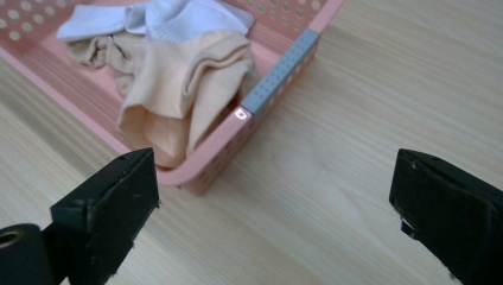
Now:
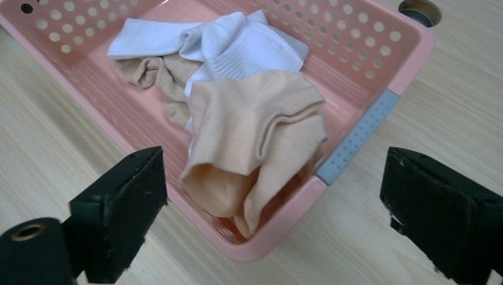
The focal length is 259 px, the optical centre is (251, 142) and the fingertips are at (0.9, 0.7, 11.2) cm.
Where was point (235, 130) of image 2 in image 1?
[170, 81]
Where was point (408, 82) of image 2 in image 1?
[327, 20]
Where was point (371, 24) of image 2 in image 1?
out of view
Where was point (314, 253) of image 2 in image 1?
[266, 199]
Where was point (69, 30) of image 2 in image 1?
[16, 16]
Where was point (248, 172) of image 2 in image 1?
[182, 115]
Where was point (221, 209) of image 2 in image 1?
[164, 159]
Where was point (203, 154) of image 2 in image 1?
[134, 98]
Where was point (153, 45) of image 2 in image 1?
[102, 26]
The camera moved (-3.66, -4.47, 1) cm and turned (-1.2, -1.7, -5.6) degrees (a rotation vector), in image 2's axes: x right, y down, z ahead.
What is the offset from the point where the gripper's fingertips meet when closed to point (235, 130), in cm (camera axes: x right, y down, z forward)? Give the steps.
In image 1: (170, 81)
Lens distortion: small
Without the rotation = (170, 81) rotated by (1.2, 1.7, 5.6) degrees = (184, 69)
Parallax in y = 69 - 130 = -61 px
Pixels from centre = 69 - 142 = -73 px
Depth = (focal length * move down - pixels from centre * move ahead) / parallax = (259 * (-4.47) - (-73) * 1) / (-61) = (-1157.73 - (-73)) / (-61) = -1084.73 / (-61) = 17.8 cm
Right of the camera = (x - centre x) * depth / focal length = (235 - 251) * 17.8 / 259 = -1.1 cm
Down from the camera = (y - centre y) * depth / focal length = (130 - 142) * 17.8 / 259 = -0.8 cm
Offset = (right, down, depth) - fingertips = (-1.1, -0.8, 17.8) - (0.9, 0.7, 11.2) = (-2.0, -1.5, 6.6) cm
Is that point where the fingertips would close? no
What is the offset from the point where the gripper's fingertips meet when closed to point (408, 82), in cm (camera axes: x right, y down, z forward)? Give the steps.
In image 1: (327, 20)
Lens distortion: small
Without the rotation = (327, 20) rotated by (1.2, 1.7, 5.6) degrees = (348, 21)
Parallax in y = 21 - 82 = -61 px
Pixels from centre = 21 - 142 = -121 px
Depth = (focal length * move down - pixels from centre * move ahead) / parallax = (259 * (-4.47) - (-121) * 1) / (-61) = (-1157.73 - (-121)) / (-61) = -1036.73 / (-61) = 17.0 cm
Right of the camera ~ 10.5 cm
Down from the camera ~ -4.0 cm
Offset = (right, down, depth) - fingertips = (10.5, -4.0, 17.0) - (0.9, 0.7, 11.2) = (9.6, -4.7, 5.8) cm
Is that point where the fingertips would close? no
